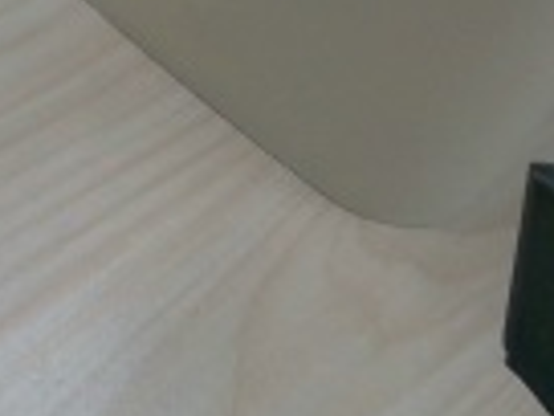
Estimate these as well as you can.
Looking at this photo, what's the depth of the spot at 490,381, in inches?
~7.7 in
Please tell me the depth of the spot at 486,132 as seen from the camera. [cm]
~18.8 cm
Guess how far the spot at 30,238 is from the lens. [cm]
~18.5 cm
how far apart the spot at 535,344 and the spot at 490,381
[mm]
~101 mm
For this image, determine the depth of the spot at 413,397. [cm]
~18.7 cm
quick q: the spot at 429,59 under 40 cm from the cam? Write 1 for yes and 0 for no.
1
